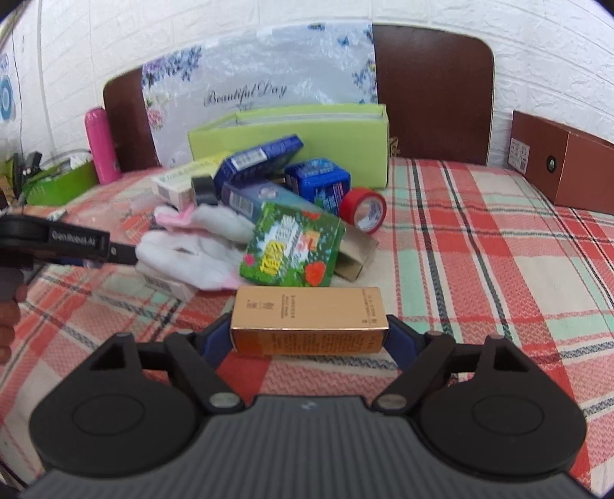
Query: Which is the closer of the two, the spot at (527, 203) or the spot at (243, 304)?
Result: spot at (243, 304)
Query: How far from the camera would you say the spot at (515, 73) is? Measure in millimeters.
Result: 336
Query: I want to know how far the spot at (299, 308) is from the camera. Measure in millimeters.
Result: 126
